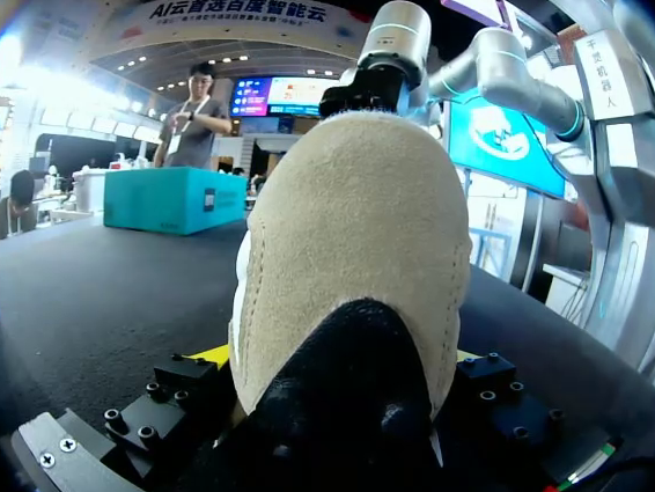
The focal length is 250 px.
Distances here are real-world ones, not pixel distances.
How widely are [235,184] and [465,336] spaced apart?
686mm

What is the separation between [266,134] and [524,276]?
735.4 cm

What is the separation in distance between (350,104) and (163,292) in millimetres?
294

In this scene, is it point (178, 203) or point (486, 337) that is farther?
point (178, 203)

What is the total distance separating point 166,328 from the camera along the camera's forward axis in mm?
147

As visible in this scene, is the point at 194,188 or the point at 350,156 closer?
the point at 350,156

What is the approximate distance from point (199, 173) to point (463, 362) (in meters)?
0.545

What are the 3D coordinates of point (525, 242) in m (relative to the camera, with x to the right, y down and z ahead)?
(1.589, -0.038, 1.495)

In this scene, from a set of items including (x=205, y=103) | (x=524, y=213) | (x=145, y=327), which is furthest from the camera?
(x=524, y=213)

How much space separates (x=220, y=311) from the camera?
7.46 inches

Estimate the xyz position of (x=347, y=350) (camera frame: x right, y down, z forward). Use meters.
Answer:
(0.004, 0.023, 0.051)

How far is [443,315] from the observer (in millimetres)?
59

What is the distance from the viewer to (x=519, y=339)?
0.175m

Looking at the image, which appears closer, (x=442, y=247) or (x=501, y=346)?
(x=442, y=247)

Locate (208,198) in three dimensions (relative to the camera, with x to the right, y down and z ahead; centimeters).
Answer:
(-28.0, -11.2, 52.3)

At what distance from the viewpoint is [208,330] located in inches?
6.27

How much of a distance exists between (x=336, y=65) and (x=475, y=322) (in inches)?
318.60

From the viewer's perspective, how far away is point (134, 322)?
0.463ft

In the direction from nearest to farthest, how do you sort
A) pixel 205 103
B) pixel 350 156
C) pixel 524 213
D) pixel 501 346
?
pixel 350 156
pixel 501 346
pixel 205 103
pixel 524 213

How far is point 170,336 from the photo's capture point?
0.460 ft

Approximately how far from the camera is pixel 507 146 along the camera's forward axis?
1.239 metres

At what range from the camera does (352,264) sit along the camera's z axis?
0.189 feet

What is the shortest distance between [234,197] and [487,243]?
310.6 cm
